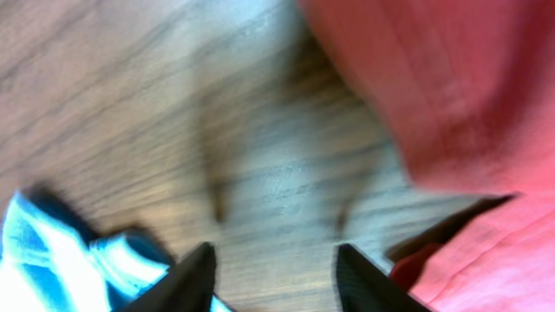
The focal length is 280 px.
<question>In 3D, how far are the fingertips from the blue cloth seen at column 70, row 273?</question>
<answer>9.3 centimetres</answer>
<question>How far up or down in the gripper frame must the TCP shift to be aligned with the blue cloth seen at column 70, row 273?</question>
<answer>2.6 centimetres down</answer>
